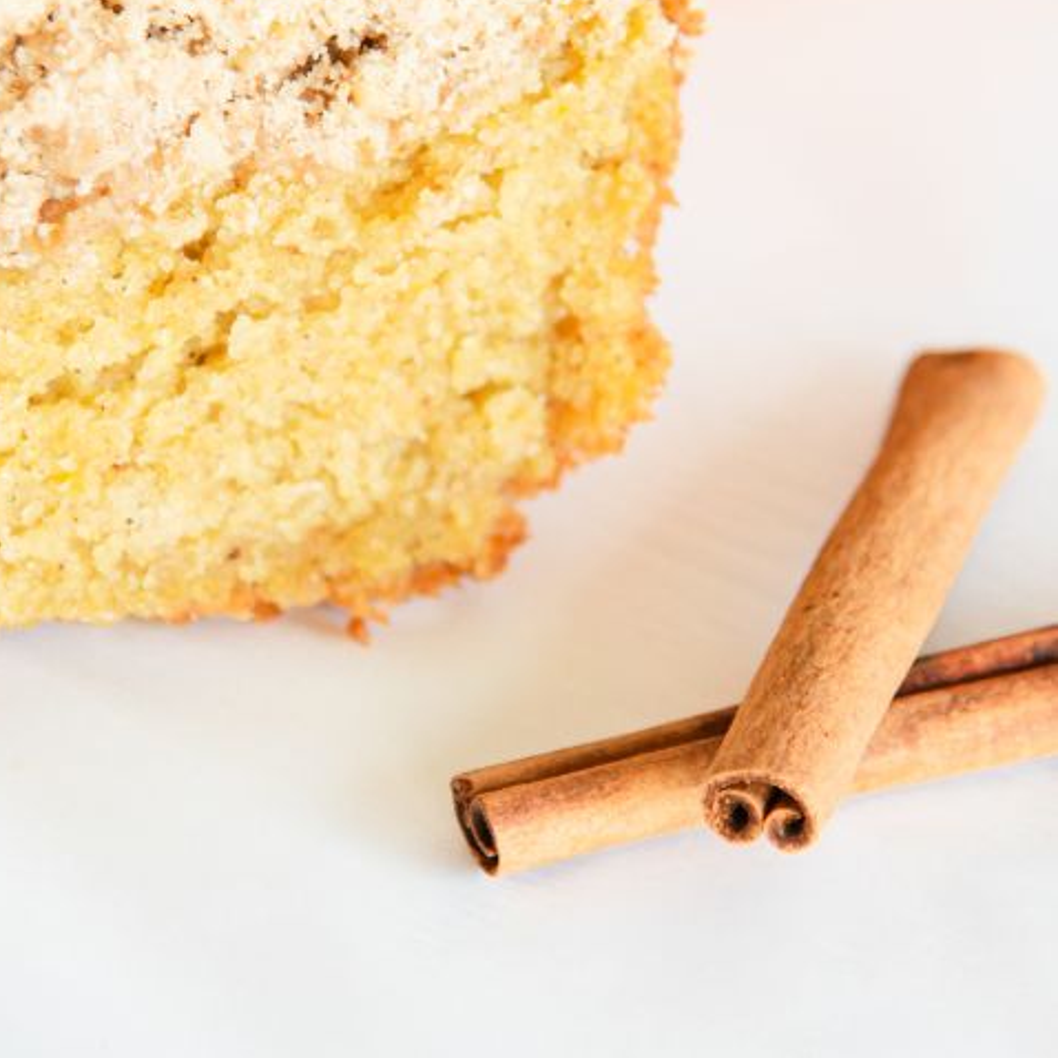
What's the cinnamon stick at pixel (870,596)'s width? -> 0.010 m wide.
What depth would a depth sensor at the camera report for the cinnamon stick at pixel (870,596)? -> It's 0.310 m away.
